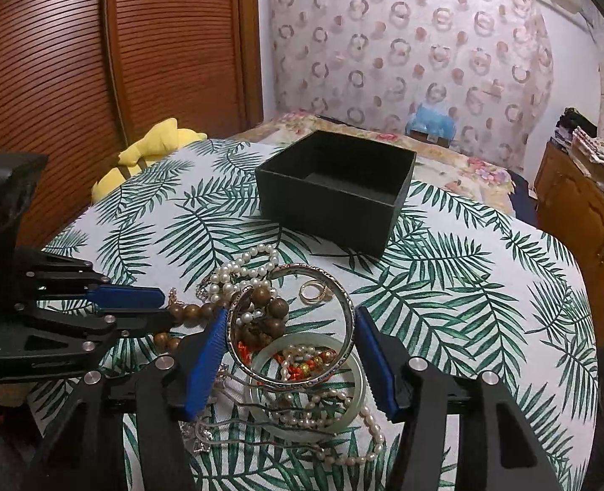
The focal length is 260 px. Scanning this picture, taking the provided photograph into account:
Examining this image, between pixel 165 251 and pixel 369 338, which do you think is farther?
pixel 165 251

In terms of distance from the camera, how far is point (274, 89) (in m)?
2.09

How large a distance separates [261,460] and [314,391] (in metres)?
0.06

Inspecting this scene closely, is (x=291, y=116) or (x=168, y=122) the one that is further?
(x=291, y=116)

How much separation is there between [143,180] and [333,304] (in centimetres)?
35.5

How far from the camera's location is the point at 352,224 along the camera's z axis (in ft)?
0.69

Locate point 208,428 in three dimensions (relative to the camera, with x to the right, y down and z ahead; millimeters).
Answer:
(-55, 109, 119)

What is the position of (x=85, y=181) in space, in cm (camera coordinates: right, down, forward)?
(-78.1, -23.7, 67.8)

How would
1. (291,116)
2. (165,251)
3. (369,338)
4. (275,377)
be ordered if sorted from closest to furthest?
(369,338), (275,377), (165,251), (291,116)

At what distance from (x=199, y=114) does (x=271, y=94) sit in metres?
1.37

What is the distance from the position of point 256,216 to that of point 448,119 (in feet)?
6.48

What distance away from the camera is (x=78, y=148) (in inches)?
23.75

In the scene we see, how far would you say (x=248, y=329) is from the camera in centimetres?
15.8

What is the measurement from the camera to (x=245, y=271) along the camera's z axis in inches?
8.02

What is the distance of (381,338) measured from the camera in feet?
0.30

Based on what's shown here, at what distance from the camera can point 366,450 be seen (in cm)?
11.2

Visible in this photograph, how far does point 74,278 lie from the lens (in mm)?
129

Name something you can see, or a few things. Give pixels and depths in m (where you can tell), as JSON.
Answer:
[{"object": "yellow plush toy", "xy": [153, 145], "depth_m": 0.611}, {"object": "silver bangle", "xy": [349, 309]}, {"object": "pale green jade bangle", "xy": [351, 410]}]
